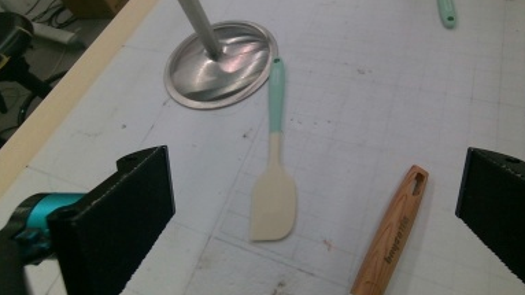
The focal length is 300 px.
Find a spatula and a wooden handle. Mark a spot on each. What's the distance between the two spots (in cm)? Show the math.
Spatula: pixel (273, 202), depth ≈ 27.2 cm
Wooden handle: pixel (387, 247), depth ≈ 21.8 cm
Difference across the image ≈ 8.9 cm
Depth difference = 27.2 - 21.8 = 5.4 cm
Straight-line distance = √(difference across the image² + depth difference²) = √(8.9² + 5.4²) = 10.4 cm
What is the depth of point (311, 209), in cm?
26.4
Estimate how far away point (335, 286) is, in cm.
23.1
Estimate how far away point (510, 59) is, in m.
0.304
